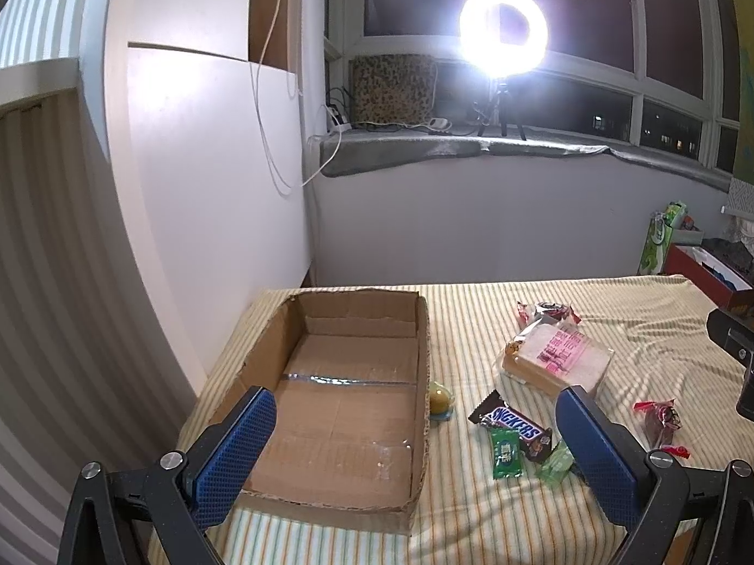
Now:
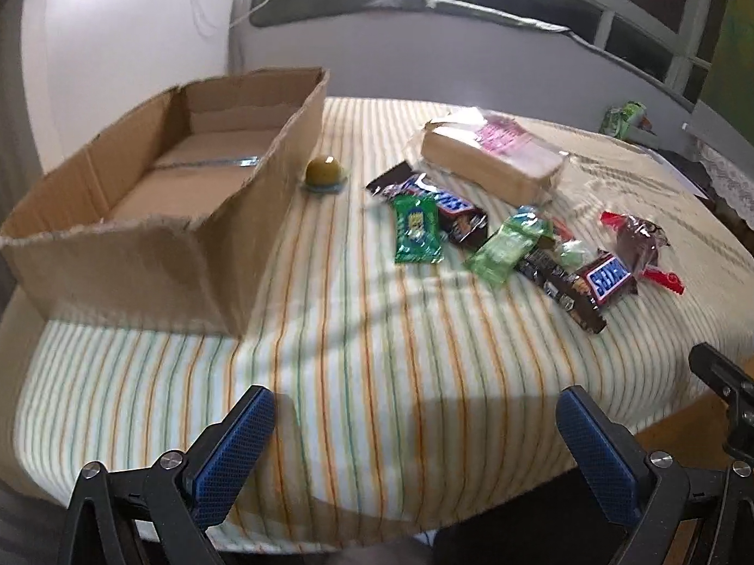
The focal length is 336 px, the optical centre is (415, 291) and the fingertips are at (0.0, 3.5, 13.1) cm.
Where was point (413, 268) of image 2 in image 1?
[504, 481]
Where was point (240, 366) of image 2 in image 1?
[413, 551]
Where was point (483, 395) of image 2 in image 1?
[543, 554]
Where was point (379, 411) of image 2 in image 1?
out of view
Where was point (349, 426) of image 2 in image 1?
out of view
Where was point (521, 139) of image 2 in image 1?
[577, 350]
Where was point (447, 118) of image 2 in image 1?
[522, 334]
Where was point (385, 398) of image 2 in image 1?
[491, 560]
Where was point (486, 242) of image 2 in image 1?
[550, 455]
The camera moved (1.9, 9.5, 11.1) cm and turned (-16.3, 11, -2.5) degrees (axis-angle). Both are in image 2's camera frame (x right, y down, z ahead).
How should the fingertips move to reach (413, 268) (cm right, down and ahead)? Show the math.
Same point in image 1: (504, 481)
Lens distortion: too large to triangulate
Depth by eye ≈ 17.1 cm
Right of the camera = (x − centre x) × depth / focal length = (413 − 415) × 17.1 / 336 = -0.1 cm
Down from the camera = (y − centre y) × depth / focal length = (268 − 291) × 17.1 / 336 = -1.2 cm
From the fingertips = (right, down, depth) − fingertips = (-0.1, -1.2, 17.1) − (0.0, 3.5, 13.1) = (-0.1, -4.7, 4.0) cm
Between the fingers? no
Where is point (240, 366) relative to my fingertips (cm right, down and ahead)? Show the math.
Same point in image 1: (413, 551)
Lens distortion: too large to triangulate
Depth by eye ≈ 11.5 cm
Right of the camera ≈ -6.7 cm
Down from the camera ≈ 2.9 cm
From the fingertips = (right, down, depth) − fingertips = (-6.7, 2.9, 11.5) − (0.0, 3.5, 13.1) = (-6.7, -0.6, -1.6) cm
Between the fingers? no
